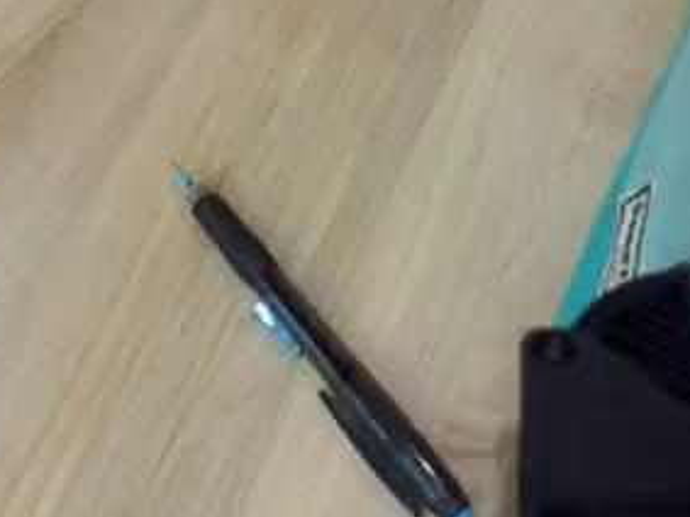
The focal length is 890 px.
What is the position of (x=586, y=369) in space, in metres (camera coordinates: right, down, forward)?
(0.041, 0.019, 0.147)

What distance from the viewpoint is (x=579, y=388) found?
0.470ft

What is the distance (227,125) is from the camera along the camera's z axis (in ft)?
1.032

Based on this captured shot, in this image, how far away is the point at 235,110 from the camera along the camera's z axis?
316 mm

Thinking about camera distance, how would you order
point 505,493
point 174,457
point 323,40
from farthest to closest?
point 323,40
point 174,457
point 505,493

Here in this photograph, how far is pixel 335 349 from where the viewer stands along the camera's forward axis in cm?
27.3

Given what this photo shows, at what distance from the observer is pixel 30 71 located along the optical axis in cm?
33.7

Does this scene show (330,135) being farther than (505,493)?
Yes

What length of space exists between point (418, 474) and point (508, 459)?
27 millimetres

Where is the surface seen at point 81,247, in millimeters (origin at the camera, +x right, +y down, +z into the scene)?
(-83, -4, 306)

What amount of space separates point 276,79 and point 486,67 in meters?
0.073

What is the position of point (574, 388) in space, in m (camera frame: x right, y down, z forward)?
(0.038, 0.022, 0.144)

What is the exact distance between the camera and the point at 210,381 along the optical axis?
0.920ft

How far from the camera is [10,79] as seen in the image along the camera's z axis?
1.107 ft

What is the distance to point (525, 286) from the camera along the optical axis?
10.73 inches

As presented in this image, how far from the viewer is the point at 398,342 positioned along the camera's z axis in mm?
273

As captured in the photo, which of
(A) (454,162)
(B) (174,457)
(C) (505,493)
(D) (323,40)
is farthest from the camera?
(D) (323,40)

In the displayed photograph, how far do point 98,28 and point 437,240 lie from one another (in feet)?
0.494

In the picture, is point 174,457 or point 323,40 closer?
point 174,457

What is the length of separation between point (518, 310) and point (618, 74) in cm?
9.3

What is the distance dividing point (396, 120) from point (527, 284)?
0.074 m

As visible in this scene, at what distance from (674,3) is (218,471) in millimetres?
218
